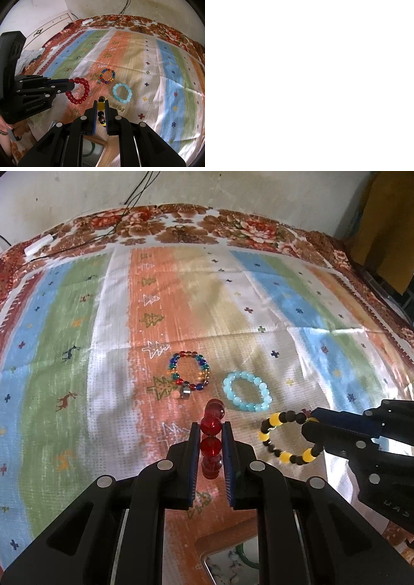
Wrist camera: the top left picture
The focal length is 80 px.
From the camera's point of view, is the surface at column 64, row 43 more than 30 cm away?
Yes
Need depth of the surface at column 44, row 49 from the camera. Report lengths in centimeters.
Depth: 53.9 cm.
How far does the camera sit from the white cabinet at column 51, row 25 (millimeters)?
About 643 mm from the camera.
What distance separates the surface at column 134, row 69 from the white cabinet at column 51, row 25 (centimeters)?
Best guess: 110.2 cm.
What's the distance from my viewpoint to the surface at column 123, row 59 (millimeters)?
Depth: 328 mm.
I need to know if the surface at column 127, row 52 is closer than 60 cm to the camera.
Yes
